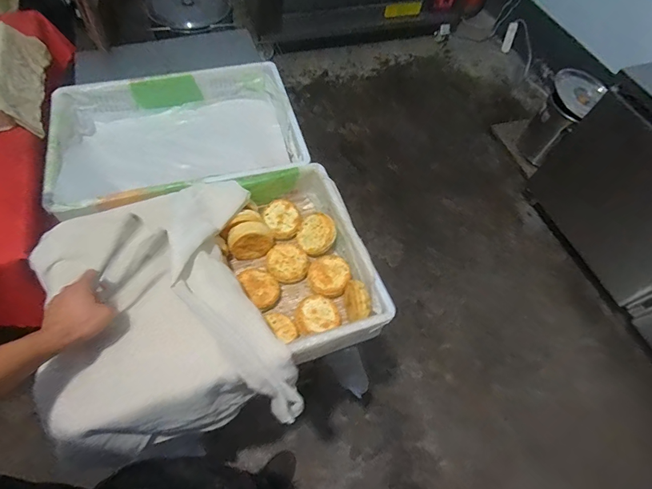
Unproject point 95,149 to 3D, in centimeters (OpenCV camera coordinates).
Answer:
(-65.5, -27.0, 104.3)

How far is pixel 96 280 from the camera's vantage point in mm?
653

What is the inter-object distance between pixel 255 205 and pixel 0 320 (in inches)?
35.22

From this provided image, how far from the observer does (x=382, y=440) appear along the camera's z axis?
1470 mm

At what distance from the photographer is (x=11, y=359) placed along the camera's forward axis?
0.494 meters

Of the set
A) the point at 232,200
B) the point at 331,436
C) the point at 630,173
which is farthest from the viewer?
the point at 630,173

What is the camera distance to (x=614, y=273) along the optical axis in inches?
74.90

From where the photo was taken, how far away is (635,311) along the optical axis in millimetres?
1826

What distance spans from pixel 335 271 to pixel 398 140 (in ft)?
5.969

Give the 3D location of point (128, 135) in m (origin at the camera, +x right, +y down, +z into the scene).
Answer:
(-0.581, -0.319, 1.083)

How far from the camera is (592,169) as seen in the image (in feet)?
6.255

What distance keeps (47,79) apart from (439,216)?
1.923 meters

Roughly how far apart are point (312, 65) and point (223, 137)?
1814 mm

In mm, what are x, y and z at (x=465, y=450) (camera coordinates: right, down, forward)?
(531, 791, 1503)

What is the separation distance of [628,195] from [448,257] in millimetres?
818

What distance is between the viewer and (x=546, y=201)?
211.1 cm

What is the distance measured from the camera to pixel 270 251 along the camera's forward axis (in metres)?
0.878

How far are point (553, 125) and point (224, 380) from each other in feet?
7.368

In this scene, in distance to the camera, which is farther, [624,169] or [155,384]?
[624,169]

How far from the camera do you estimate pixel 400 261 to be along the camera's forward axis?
1.956 meters

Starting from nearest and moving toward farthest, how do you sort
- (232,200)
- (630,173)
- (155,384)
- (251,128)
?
(155,384) < (232,200) < (251,128) < (630,173)

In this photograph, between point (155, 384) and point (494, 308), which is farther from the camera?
point (494, 308)

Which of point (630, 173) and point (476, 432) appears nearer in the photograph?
point (476, 432)
